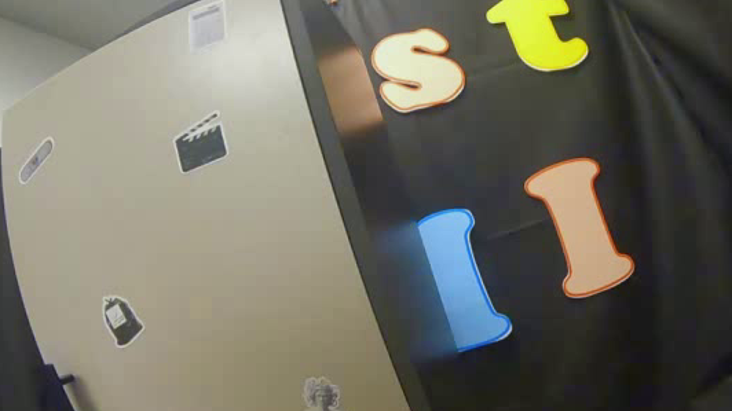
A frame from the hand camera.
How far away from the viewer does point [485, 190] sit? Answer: Approx. 780 mm.
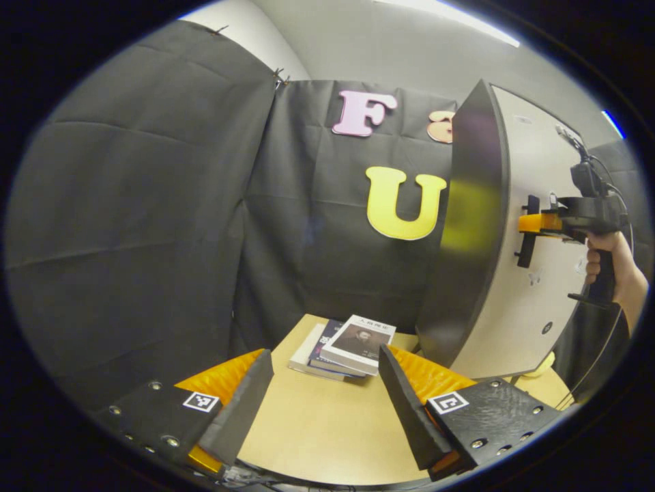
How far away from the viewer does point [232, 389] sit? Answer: Approx. 82 mm.
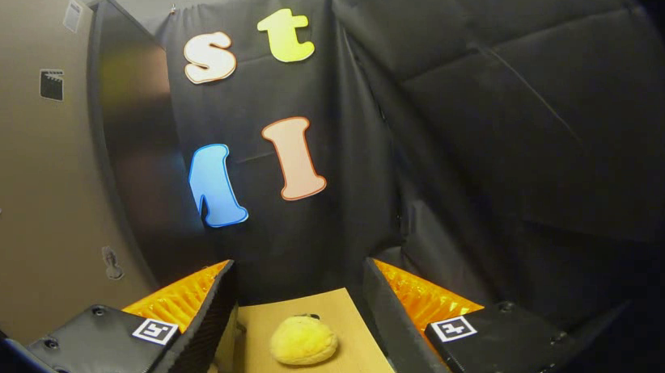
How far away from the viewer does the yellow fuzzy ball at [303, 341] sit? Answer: Approx. 499 mm.
